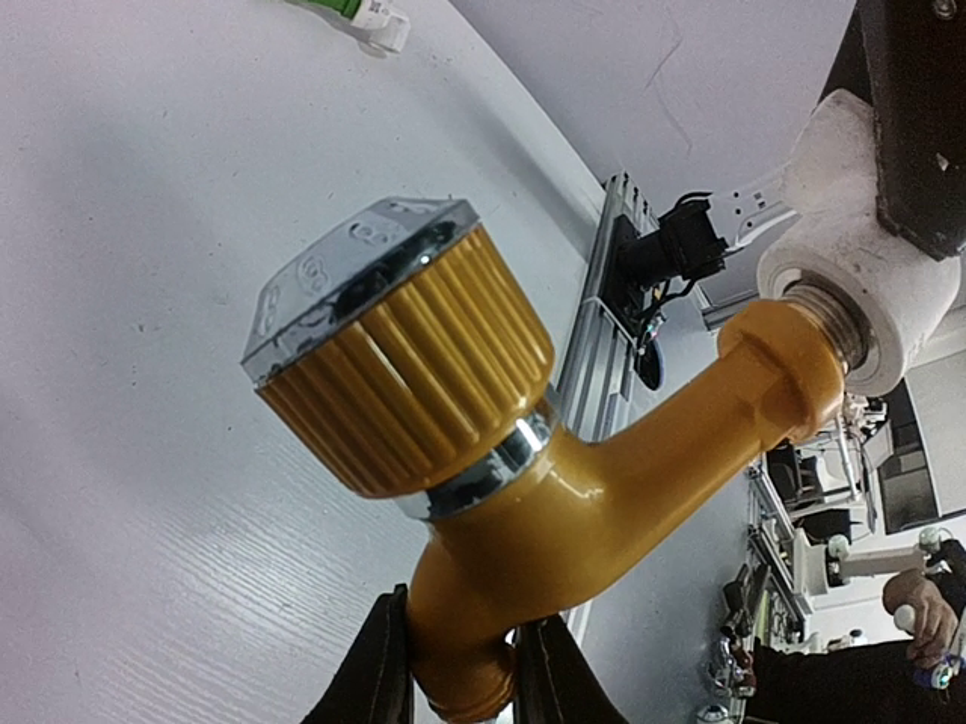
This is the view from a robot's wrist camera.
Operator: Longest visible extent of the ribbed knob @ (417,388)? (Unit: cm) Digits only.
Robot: 3.4
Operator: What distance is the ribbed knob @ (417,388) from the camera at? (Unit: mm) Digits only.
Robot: 58
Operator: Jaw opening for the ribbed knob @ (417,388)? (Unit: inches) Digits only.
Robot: 0.9
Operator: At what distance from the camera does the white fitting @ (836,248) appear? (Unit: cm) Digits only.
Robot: 7.5
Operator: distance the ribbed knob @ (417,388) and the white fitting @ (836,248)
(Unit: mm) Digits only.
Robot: 77
